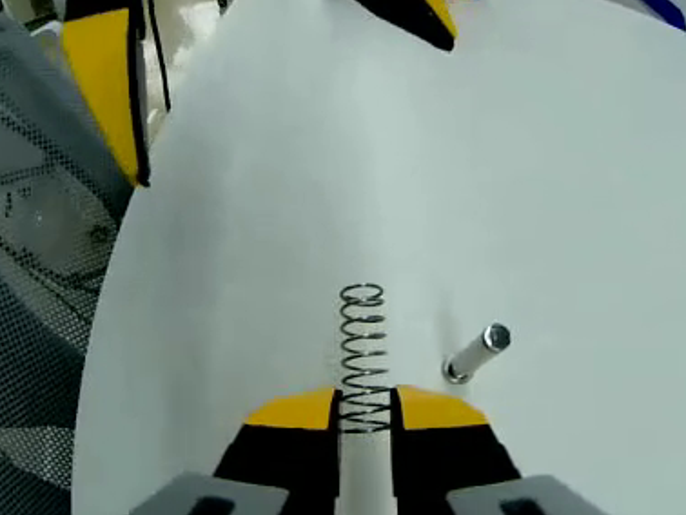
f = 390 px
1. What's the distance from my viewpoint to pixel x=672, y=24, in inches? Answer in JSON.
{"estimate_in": 58.3}
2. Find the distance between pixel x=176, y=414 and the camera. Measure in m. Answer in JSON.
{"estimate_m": 0.176}
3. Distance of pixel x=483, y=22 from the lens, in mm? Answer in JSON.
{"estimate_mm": 386}
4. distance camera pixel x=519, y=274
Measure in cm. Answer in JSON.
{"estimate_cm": 21.8}
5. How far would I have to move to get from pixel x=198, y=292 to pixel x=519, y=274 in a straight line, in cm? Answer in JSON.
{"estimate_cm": 19.1}
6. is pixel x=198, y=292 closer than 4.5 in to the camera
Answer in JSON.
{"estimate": false}
